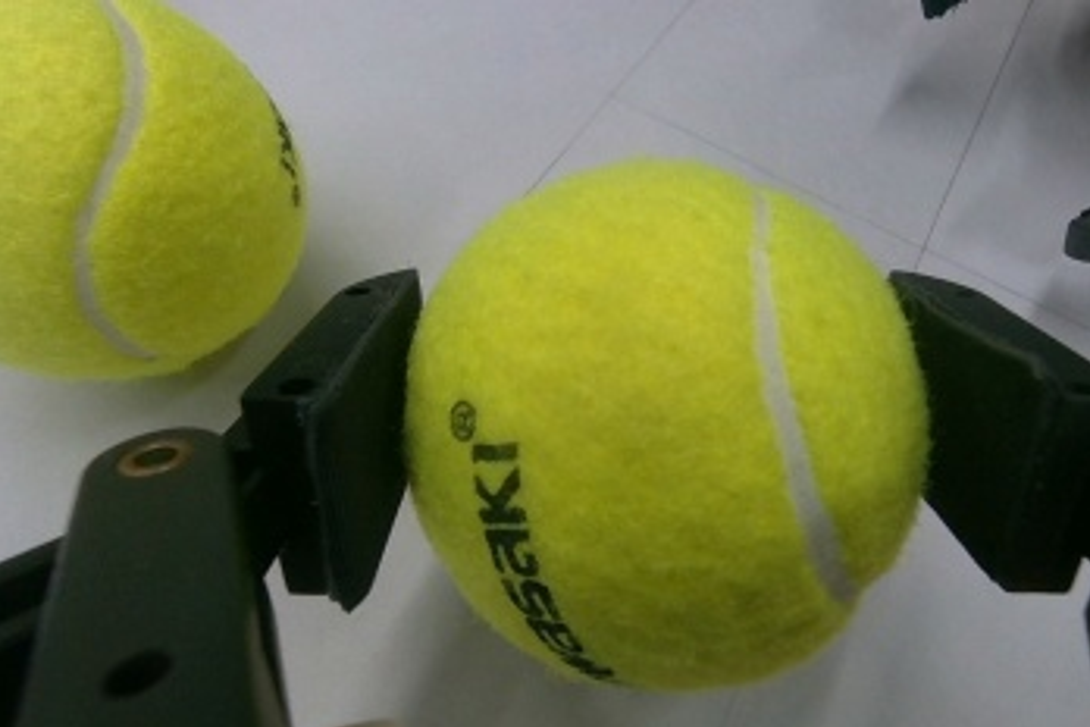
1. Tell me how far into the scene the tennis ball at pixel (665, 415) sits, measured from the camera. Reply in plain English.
The depth of the tennis ball at pixel (665, 415) is 6.1 cm.
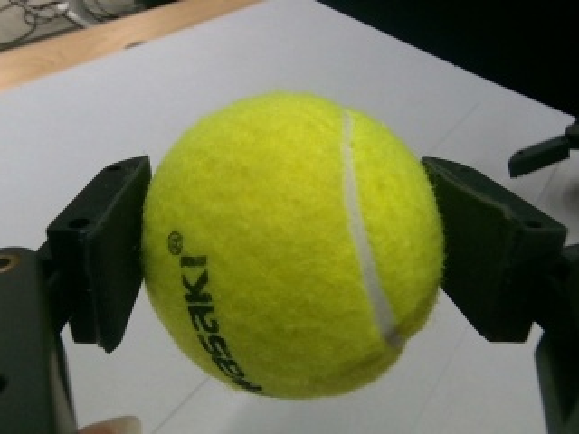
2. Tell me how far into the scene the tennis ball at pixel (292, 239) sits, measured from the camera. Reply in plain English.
The depth of the tennis ball at pixel (292, 239) is 6.0 cm.
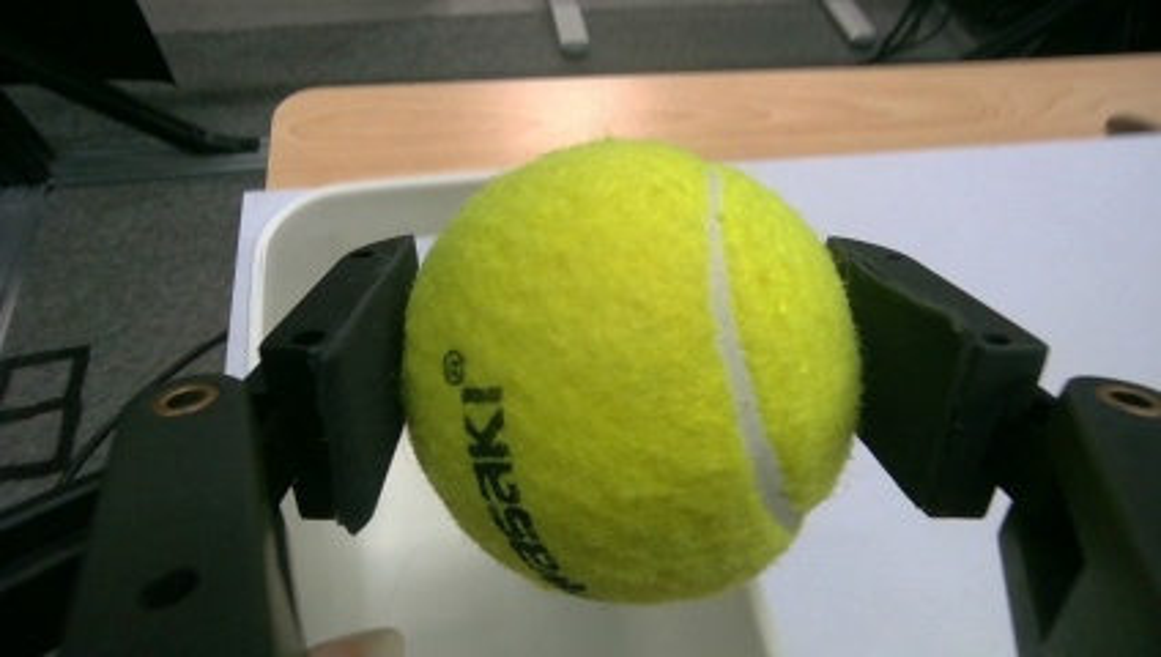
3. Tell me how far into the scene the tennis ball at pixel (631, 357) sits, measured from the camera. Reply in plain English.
The depth of the tennis ball at pixel (631, 357) is 6.0 cm.
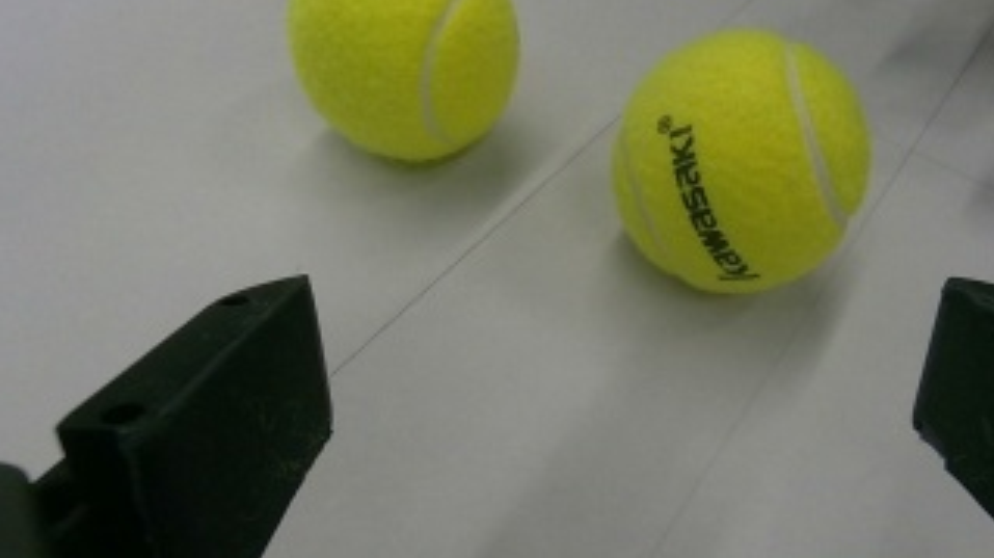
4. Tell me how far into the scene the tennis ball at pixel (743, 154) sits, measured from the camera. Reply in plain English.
The depth of the tennis ball at pixel (743, 154) is 15.3 cm.
